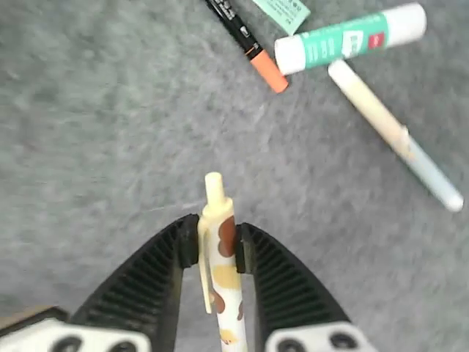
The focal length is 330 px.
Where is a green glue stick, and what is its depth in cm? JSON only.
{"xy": [349, 36], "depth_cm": 19.4}
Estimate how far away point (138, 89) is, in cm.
20.8
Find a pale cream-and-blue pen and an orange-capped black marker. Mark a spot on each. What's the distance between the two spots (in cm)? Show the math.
Pale cream-and-blue pen: at (396, 136), depth ≈ 22.2 cm
Orange-capped black marker: at (246, 36), depth ≈ 19.8 cm
Offset in the image plane ≈ 11.6 cm
Depth offset = 22.2 - 19.8 = 2.4 cm
Straight-line distance = √(offset in the image plane² + depth offset²) = √(11.6² + 2.4²) = 11.8 cm
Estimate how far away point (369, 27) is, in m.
0.194
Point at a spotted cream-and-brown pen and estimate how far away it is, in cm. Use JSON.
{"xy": [219, 257], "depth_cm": 12.8}
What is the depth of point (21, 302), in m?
0.243
